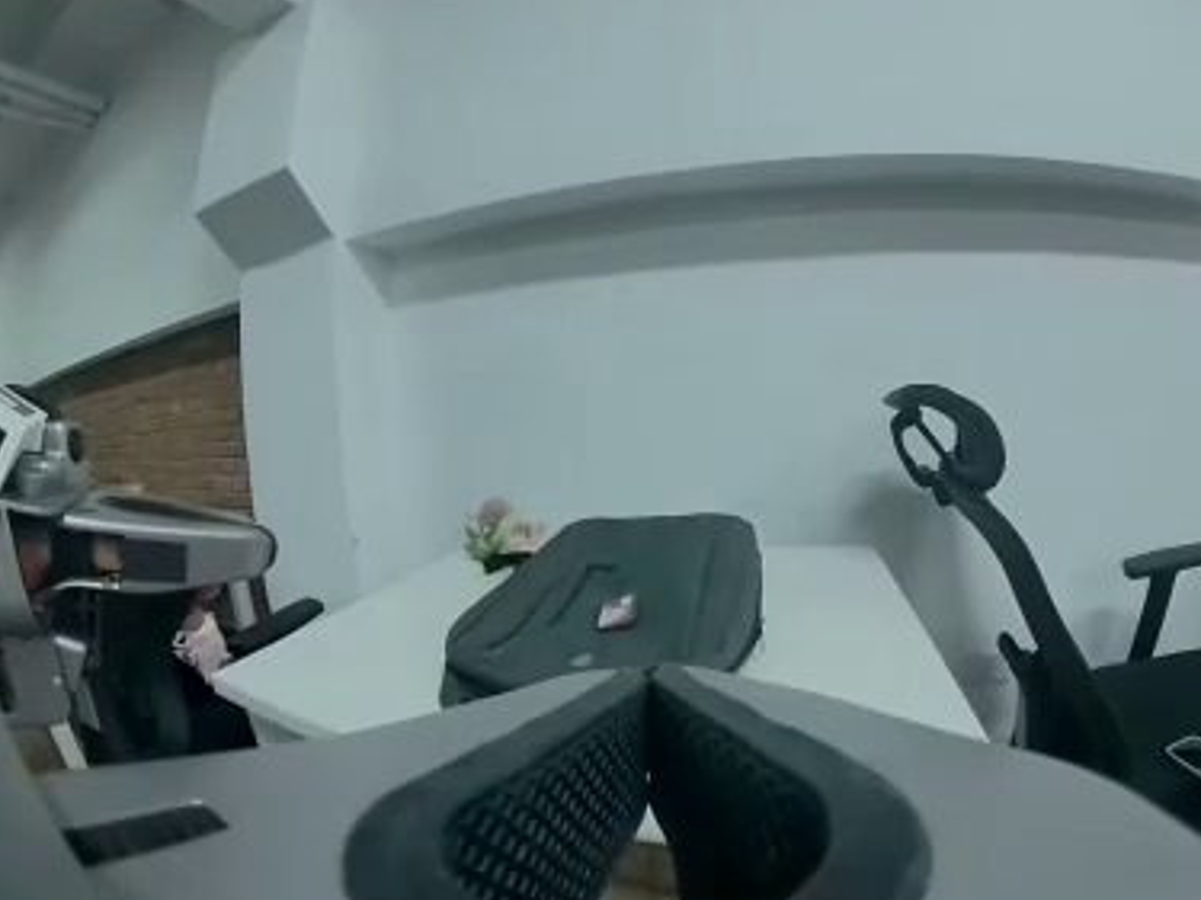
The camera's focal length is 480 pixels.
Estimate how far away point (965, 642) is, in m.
0.978
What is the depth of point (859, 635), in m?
0.521
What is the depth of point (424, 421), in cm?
118.1
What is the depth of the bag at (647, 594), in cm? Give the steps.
Physical size ≈ 34.7 cm
Edge pixels: (458, 620), (760, 580)
Size in the image = √((760 - 458)² + (620 - 580)²) = 305 px
Depth = focal length · physical size / size in the image = 480 · 34.7 / 305 = 54.6 cm
